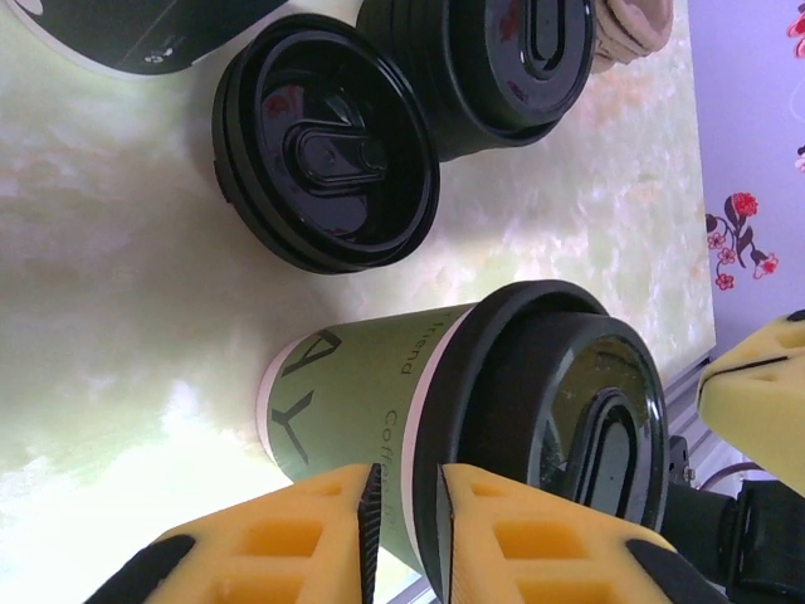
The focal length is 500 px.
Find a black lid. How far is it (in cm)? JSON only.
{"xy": [328, 164], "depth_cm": 18.6}
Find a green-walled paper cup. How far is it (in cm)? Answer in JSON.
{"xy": [505, 384], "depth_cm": 10.2}
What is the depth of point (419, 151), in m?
0.203
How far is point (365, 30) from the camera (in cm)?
21.5
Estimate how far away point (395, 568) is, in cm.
23.1
